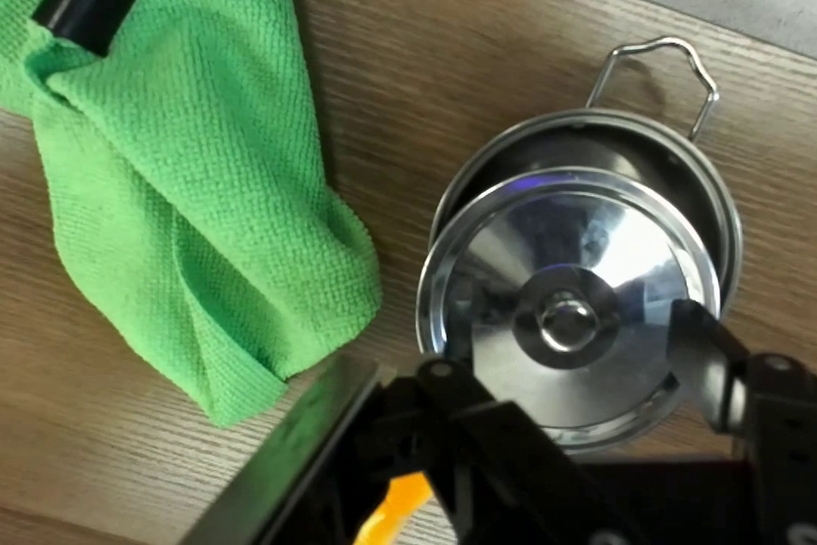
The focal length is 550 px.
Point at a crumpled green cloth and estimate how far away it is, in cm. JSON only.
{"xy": [197, 204], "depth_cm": 16.4}
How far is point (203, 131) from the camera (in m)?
0.16
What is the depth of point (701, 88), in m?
0.19
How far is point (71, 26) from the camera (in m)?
0.16
